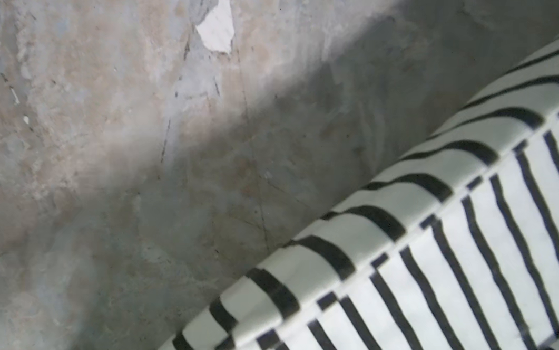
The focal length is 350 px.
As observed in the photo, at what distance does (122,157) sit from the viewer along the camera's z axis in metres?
0.129

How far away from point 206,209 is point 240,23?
71mm

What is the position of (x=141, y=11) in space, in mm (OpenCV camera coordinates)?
(-52, -57, 127)

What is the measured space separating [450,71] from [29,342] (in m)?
0.215

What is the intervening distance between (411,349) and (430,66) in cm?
12.4

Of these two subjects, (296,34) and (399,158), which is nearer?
(296,34)

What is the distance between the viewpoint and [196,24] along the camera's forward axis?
137 mm

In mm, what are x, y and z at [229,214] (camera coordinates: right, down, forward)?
(-22, 16, 152)

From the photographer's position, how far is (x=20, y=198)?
113 mm

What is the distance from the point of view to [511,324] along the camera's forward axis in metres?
0.216

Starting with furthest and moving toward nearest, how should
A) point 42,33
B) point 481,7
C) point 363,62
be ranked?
point 481,7
point 363,62
point 42,33

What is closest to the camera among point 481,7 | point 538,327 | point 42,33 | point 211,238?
point 42,33

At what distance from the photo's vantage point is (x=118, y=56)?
125mm

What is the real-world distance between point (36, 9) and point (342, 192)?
143mm

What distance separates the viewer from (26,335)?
118 mm

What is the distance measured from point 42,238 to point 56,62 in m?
0.063

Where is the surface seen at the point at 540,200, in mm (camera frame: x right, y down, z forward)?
(116, 12, 205)

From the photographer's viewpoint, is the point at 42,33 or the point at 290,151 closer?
the point at 42,33

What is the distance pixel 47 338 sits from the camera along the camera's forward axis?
12.2 cm

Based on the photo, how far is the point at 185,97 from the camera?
0.453 feet

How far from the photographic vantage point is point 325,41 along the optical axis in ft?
0.533

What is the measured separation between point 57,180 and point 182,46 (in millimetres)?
69

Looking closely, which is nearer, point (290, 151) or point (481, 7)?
point (290, 151)
